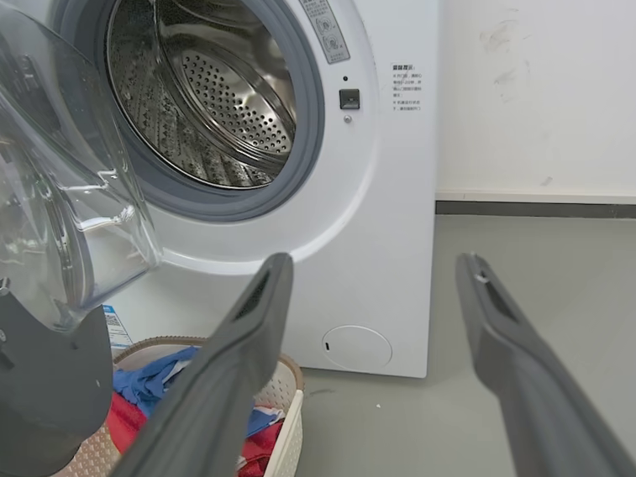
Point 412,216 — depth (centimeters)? 50.0
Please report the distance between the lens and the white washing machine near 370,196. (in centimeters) 50.0
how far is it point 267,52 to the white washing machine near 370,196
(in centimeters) 47.5
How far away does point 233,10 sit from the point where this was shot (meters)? 0.780
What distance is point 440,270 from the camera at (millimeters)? 941
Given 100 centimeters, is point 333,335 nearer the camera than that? Yep.
